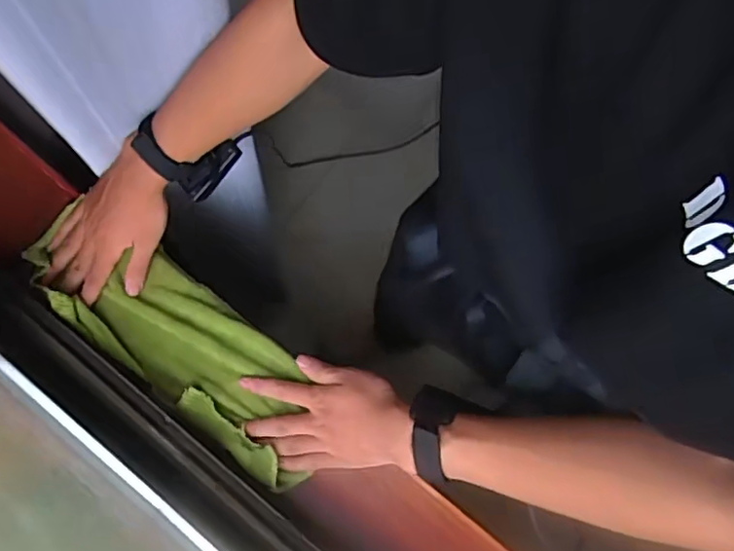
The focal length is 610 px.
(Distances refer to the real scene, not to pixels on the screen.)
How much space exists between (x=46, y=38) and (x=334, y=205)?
1117 mm

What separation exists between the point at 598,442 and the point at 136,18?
0.442 m

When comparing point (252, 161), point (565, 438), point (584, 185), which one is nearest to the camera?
point (584, 185)

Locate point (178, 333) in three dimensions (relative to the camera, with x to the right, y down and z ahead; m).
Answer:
(-0.192, 0.058, 0.608)

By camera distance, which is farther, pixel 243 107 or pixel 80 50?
pixel 243 107

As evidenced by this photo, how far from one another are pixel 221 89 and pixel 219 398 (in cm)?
29.7

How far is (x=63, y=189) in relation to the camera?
592 mm

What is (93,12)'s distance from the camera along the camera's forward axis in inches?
14.59

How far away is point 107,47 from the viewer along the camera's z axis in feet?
1.347

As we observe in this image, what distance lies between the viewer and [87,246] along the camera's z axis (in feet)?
1.915

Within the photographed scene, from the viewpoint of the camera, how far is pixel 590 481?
0.453 metres

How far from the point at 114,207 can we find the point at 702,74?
1.672 feet

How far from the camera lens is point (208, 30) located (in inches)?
18.85

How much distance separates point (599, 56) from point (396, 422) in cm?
35.3

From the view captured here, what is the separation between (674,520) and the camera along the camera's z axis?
419 millimetres

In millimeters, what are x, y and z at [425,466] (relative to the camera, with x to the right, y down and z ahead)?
(46, 156, 524)

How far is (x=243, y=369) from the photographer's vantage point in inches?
24.12

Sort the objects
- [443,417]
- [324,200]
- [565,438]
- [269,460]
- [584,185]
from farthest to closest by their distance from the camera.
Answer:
1. [324,200]
2. [269,460]
3. [443,417]
4. [565,438]
5. [584,185]

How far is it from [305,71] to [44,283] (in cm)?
34.6

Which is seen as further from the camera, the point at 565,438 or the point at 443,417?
the point at 443,417

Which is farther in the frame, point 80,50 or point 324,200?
point 324,200

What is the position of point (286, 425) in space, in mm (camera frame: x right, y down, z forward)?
(-79, 142, 591)

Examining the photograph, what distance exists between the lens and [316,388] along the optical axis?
0.595 metres
